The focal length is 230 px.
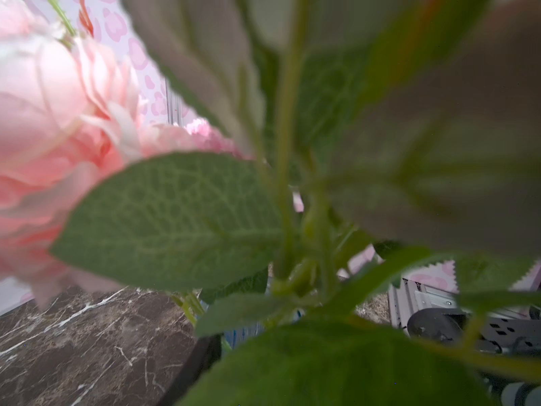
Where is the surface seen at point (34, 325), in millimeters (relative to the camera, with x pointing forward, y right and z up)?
(412, -451, -219)

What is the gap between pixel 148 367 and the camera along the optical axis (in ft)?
1.19

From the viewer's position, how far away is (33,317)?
42.5cm

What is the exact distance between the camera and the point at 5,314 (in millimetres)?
428

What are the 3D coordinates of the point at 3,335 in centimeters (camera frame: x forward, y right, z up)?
(38.8, -48.4, -22.4)

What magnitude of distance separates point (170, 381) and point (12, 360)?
26.8cm

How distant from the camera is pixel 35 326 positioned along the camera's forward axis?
0.41 m

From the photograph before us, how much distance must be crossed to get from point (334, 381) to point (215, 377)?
0.03m

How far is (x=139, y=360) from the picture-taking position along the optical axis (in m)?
0.37

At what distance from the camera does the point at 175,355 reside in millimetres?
387

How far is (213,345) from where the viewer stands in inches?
3.03

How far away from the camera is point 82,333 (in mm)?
406

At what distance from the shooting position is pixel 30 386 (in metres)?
0.32

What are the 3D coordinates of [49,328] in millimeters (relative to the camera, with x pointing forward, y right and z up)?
(411, -420, -222)

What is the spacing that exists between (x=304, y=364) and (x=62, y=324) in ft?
1.89
